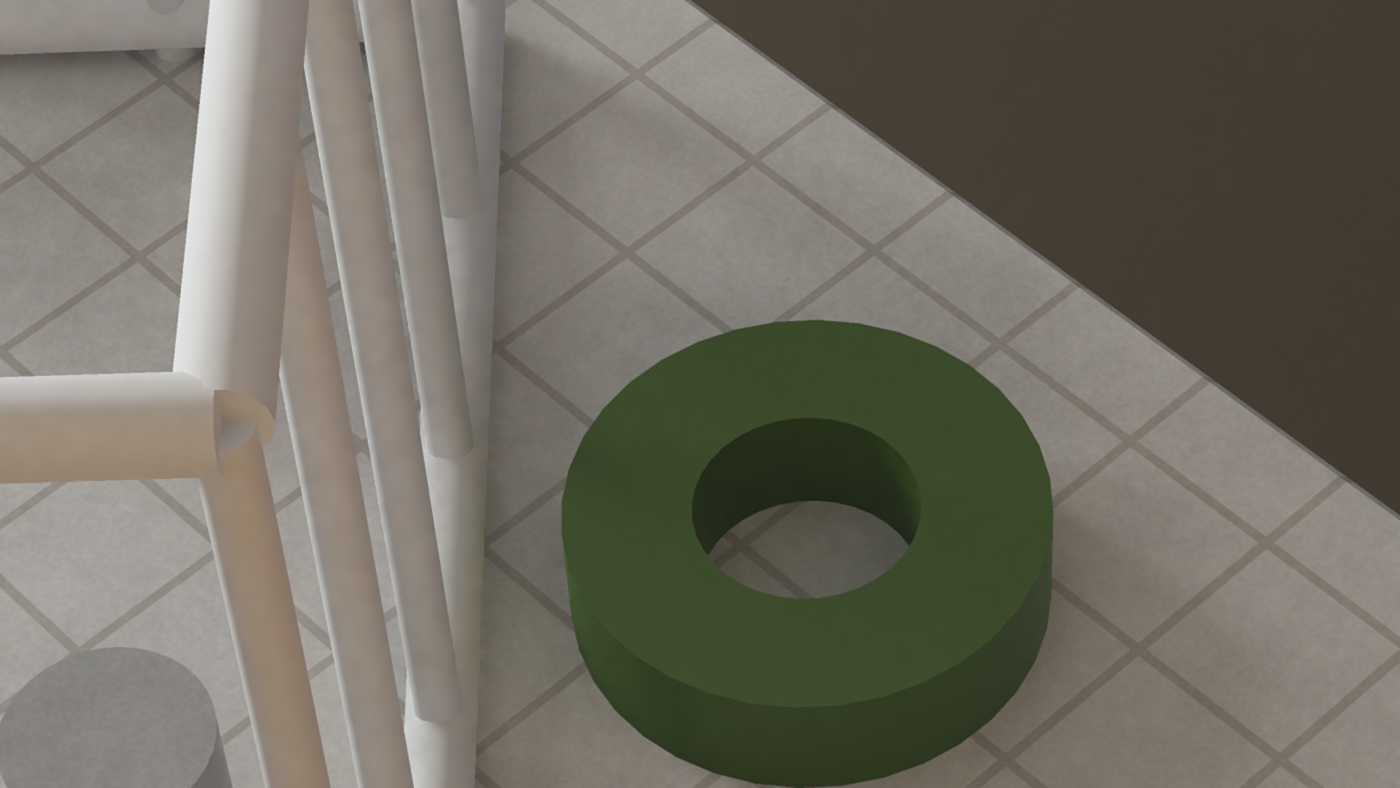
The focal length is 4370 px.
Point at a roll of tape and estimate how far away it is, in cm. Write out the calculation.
Position in the image: (827, 656)
Opposite edges: (564, 554), (1051, 554)
Apparent span = 1051 − 564 = 487 px
Physical span ≈ 6.7 cm
Distance = focal length × physical span / apparent span = 4370 × 6.7 / 487 = 60.1 cm
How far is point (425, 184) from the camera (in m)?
0.582
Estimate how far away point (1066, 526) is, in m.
0.627
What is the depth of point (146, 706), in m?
0.567
